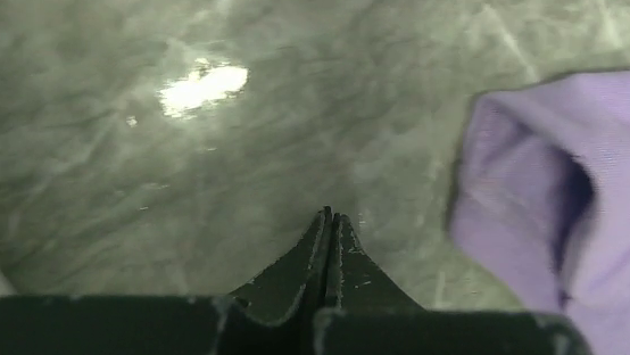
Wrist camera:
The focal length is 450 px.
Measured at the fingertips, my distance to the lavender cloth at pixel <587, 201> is 9.3 centimetres.
